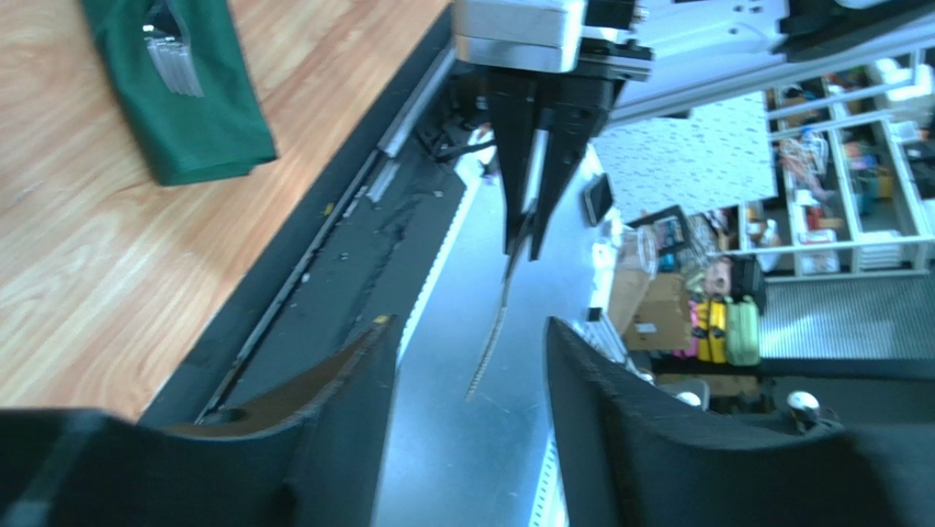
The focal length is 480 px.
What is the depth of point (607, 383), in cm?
9.2
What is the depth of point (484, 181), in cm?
60.9
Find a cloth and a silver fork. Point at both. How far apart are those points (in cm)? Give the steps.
Cloth: at (202, 134), depth ≈ 29.6 cm
Silver fork: at (167, 41), depth ≈ 29.7 cm
Difference in the image plane ≈ 6.4 cm
Depth difference = 29.7 − 29.6 = 0.1 cm
Straight-line distance = √(difference in the image plane² + depth difference²) = √(6.4² + 0.1²) = 6.4 cm
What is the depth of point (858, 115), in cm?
392.1
